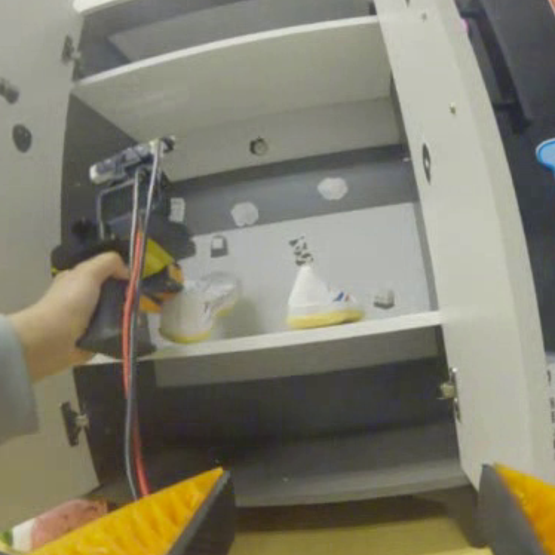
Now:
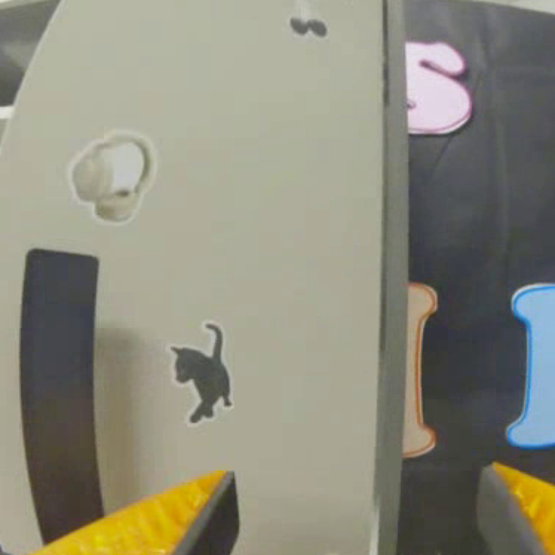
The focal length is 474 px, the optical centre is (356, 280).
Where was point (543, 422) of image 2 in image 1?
out of view
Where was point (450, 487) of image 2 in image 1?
hidden
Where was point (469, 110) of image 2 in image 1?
[468, 28]
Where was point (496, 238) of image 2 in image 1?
[514, 112]
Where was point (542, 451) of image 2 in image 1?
out of view
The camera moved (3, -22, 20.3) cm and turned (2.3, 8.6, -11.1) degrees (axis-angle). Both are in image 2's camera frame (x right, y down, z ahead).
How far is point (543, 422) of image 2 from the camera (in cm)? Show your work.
Match in image 1: out of view, so can't triangulate
Depth by eye ~ 70.8 cm
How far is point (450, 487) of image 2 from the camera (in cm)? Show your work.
Match in image 1: hidden, so can't triangulate
Depth by eye ~ 69.3 cm
